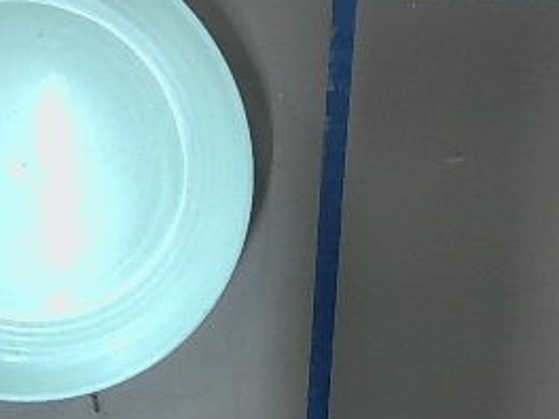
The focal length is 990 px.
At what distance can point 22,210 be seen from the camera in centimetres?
42.3

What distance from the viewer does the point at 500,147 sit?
42.2cm

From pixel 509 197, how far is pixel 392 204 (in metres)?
0.050

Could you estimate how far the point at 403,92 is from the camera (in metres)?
0.417

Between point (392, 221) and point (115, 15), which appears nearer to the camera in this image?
point (115, 15)

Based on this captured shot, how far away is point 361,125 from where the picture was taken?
42.0 centimetres

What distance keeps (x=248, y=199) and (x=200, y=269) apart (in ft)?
0.126

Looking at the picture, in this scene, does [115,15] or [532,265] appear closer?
[115,15]

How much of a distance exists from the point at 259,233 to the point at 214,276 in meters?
0.031

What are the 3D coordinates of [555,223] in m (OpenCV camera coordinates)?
(0.118, 0.006, 0.429)

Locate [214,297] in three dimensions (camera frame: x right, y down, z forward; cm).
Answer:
(-2.7, 3.7, 41.2)

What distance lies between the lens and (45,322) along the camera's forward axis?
43.1 centimetres

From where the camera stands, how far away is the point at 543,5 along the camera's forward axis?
40.9cm

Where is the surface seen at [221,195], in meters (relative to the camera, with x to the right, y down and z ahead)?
(-0.024, -0.006, 0.411)

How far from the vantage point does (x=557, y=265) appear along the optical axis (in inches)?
17.08

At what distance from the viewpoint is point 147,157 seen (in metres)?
0.418

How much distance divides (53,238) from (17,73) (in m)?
0.072

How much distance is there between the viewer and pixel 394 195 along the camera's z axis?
427 millimetres

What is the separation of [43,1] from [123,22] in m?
0.034

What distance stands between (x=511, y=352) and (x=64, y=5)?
0.244 meters
